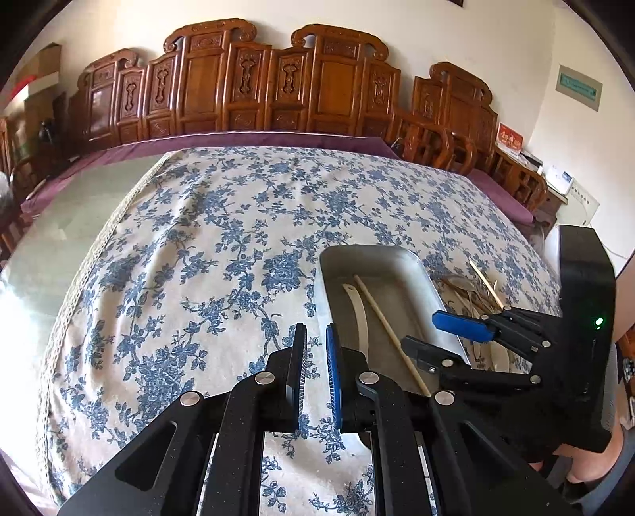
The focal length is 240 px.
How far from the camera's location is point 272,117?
1065 millimetres

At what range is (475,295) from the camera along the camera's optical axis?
320 mm

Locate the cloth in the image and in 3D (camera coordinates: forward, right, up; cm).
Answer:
(198, 237), at (32.4, -17.3, 4.7)

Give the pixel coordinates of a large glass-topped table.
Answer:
(71, 222)

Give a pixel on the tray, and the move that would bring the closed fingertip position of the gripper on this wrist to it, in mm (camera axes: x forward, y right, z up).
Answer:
(329, 258), offset (137, 13, 47)

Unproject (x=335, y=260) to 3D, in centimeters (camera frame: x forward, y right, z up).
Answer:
(27.6, 2.0, 1.1)

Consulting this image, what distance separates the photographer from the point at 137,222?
1.077 feet

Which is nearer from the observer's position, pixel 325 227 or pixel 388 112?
pixel 325 227

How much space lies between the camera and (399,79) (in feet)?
3.273

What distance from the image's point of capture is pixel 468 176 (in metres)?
1.016

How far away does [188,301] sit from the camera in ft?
0.820

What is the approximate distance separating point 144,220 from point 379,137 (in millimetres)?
1255

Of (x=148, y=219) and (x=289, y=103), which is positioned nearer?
(x=148, y=219)

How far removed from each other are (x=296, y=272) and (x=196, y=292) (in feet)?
0.410

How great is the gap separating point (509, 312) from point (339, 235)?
0.261 metres

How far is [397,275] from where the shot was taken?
30.3 centimetres

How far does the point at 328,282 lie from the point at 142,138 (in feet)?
4.679

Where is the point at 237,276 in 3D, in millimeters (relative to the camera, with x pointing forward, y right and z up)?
(287, -97, -7)

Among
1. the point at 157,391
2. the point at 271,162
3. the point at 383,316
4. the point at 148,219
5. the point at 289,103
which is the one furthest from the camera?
the point at 289,103

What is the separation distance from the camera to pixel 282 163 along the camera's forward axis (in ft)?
1.728
